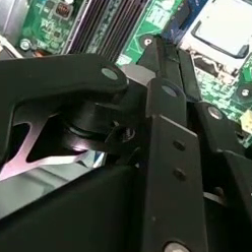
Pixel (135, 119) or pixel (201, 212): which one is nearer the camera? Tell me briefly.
It looks like pixel (201, 212) is nearer.

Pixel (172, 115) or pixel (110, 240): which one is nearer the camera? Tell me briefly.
It looks like pixel (110, 240) is nearer.

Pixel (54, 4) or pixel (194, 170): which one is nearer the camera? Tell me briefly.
It looks like pixel (194, 170) is nearer.

